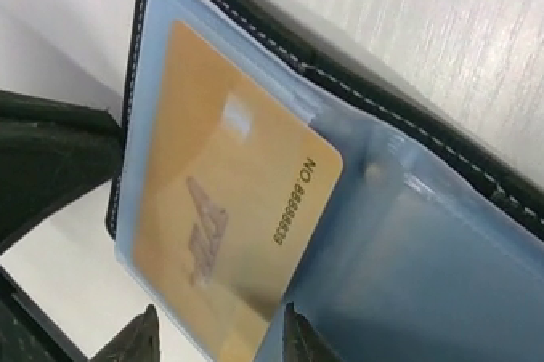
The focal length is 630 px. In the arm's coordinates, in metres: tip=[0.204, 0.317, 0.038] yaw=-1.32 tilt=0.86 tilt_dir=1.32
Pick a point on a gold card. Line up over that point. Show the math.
Gold card: pixel (239, 176)
Spot straight below the gripper: (260, 306)
Error right in the picture ≈ -0.006 m
Error up in the picture ≈ 0.034 m
Picture right, in the arm's axes = (cos(yaw), sin(yaw)) = (cos(-1.32), sin(-1.32)) = (0.248, -0.969)
Picture up, in the arm's axes = (-sin(yaw), cos(yaw)) = (0.969, 0.248)
Move = error right × picture right + error up × picture up = -0.006 × (0.248, -0.969) + 0.034 × (0.969, 0.248) = (0.031, 0.014) m
New position = tip + move = (0.204, 0.317) + (0.031, 0.014) = (0.235, 0.331) m
Distance to move = √(0.031² + 0.014²) = 0.034 m
Lined up already (within 0.02 m)? 0.034 ≥ 0.02, so no
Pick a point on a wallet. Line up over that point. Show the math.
Wallet: pixel (446, 277)
Spot straight below the gripper: (260, 306)
Error right in the picture ≈ 0.044 m
Error up in the picture ≈ 0.025 m
Picture right, in the arm's axes = (cos(yaw), sin(yaw)) = (cos(-1.32), sin(-1.32)) = (0.248, -0.969)
Picture up, in the arm's axes = (-sin(yaw), cos(yaw)) = (0.969, 0.248)
Move = error right × picture right + error up × picture up = 0.044 × (0.248, -0.969) + 0.025 × (0.969, 0.248) = (0.035, -0.036) m
New position = tip + move = (0.204, 0.317) + (0.035, -0.036) = (0.239, 0.281) m
Distance to move = √(0.035² + (-0.036)²) = 0.050 m
Lined up already (within 0.02 m)? 0.050 ≥ 0.02, so no
